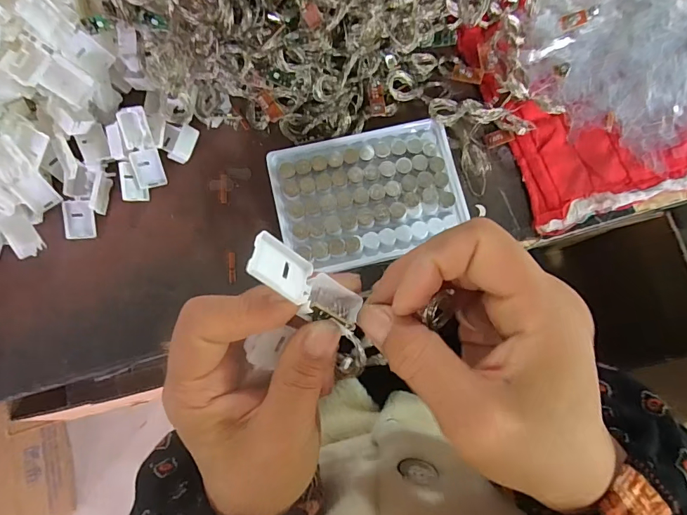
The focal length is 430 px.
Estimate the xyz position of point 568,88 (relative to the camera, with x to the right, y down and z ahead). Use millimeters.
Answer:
(171, -129, 326)

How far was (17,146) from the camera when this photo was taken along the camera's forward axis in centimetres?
27.5

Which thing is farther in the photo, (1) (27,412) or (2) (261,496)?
(1) (27,412)

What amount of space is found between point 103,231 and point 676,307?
0.890 m

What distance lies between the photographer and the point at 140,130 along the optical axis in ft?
0.991

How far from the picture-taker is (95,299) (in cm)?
31.5

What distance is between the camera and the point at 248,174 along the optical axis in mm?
325

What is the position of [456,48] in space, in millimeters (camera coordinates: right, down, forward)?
(89, -164, 337)

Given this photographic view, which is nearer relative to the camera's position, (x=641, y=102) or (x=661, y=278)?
(x=641, y=102)

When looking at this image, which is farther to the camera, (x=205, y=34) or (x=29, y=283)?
(x=29, y=283)

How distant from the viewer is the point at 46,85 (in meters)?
0.276

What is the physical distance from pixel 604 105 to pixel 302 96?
22.8cm

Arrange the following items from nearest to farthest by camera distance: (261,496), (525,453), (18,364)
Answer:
(525,453)
(261,496)
(18,364)

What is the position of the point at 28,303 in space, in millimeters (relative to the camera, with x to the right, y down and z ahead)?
(-226, 33, 308)

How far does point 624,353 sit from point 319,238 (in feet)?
2.855

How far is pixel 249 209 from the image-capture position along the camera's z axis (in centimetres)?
31.6

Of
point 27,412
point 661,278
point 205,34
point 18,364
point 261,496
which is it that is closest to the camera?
point 261,496

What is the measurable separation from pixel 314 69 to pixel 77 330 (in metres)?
0.253

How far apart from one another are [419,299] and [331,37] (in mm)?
217

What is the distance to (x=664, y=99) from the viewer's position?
0.319m

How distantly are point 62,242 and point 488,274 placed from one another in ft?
0.991

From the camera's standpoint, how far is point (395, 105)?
1.065 feet

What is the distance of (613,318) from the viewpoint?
2.982 feet
